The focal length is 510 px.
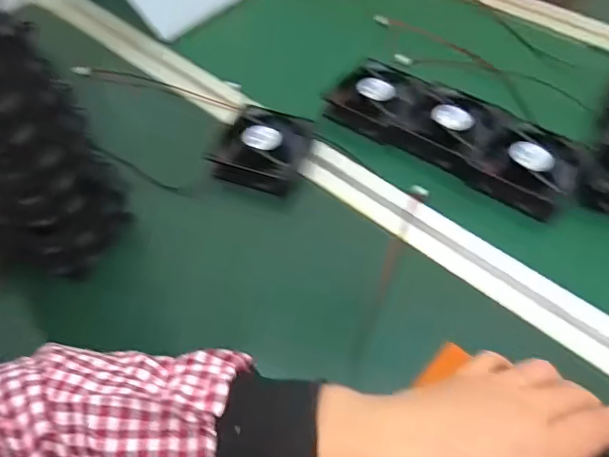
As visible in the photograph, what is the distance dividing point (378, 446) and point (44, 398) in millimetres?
160

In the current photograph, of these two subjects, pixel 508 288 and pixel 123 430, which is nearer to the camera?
pixel 123 430

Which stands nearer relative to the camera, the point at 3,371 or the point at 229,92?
the point at 3,371

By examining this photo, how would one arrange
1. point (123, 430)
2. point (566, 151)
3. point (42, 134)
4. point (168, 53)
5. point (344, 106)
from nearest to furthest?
point (123, 430)
point (42, 134)
point (566, 151)
point (344, 106)
point (168, 53)

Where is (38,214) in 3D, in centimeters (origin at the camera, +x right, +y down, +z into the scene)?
(-20.3, -1.1, 38.0)

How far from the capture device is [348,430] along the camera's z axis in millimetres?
235

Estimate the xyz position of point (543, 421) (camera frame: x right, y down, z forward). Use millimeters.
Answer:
(115, 93, 247)

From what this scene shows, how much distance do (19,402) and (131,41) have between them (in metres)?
0.469

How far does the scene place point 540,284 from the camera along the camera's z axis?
15.79 inches

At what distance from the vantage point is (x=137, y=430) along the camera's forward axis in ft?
0.753

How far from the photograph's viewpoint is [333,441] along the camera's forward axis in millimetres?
232

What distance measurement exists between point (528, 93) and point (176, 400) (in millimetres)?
460

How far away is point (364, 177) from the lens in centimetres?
45.6

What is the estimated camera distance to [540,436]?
0.795ft

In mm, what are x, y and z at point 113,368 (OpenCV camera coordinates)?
(-99, 72, 257)

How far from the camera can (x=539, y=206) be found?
1.408 ft

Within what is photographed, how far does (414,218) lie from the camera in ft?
1.406

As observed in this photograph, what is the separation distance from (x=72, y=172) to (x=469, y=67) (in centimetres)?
41.2

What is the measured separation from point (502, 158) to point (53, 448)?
1.309ft

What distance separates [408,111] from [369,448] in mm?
345

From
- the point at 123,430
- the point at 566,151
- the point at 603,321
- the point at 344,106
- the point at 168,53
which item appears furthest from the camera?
the point at 168,53

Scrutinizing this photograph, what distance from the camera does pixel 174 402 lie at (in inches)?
8.94

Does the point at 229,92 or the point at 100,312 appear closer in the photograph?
the point at 100,312
